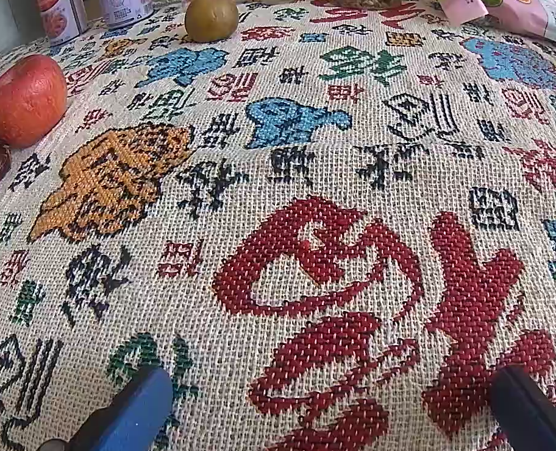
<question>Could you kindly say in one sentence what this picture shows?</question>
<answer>The picture shows an open gripper over a colourful woven cloth with character patterns, with fruit and some packaged items towards the back and sides.</answer>
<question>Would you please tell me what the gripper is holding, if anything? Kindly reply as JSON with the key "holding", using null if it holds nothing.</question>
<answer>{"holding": null}</answer>
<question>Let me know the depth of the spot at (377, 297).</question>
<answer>12.2 cm</answer>
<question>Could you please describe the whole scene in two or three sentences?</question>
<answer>A beige woven cloth covered with red, blue, green, orange and black character-like designs fills most of the view. A red apple sits at the left, a round greenish-brown fruit is near the top, and there are cans at the upper left and pink packaging at the upper right. The tips of two gripper fingers show at the bottom edge.</answer>
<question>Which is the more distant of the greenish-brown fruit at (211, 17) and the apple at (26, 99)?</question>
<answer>the greenish-brown fruit</answer>
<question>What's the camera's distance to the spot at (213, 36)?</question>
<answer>29.1 cm</answer>
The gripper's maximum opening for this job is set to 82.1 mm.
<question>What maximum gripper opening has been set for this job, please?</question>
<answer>82.1 mm</answer>
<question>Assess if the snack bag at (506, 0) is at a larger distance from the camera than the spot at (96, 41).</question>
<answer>nope</answer>
